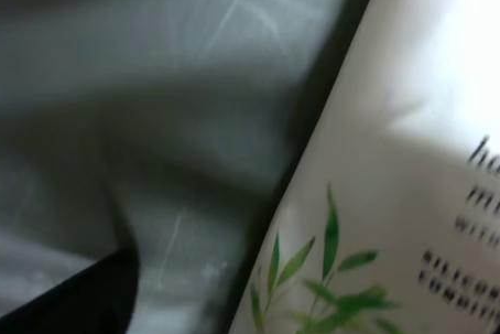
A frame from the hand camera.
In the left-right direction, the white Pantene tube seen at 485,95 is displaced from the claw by 3.2 cm to the right.
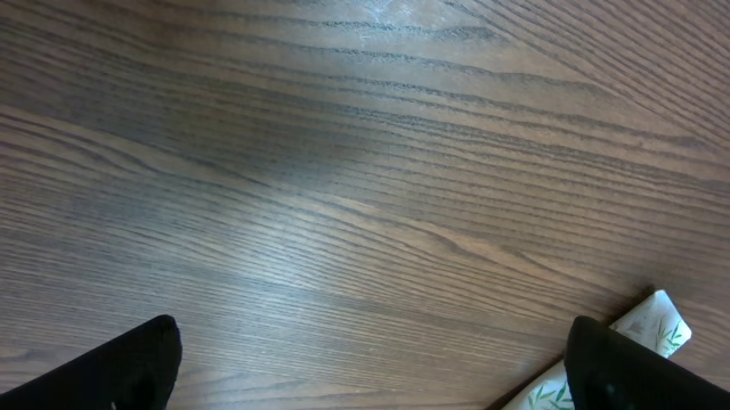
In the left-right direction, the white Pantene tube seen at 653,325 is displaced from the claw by 24.5 cm to the right.
